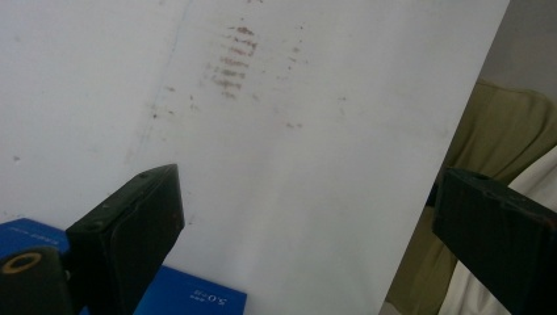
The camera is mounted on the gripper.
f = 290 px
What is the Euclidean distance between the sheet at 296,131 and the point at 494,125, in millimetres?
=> 298 mm
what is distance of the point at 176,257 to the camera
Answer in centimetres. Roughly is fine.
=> 30 cm
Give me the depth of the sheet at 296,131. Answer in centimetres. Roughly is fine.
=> 29 cm
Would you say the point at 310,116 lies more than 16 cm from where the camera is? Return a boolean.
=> true
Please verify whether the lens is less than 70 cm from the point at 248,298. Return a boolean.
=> true
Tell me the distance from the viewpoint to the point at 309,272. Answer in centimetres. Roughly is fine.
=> 30 cm
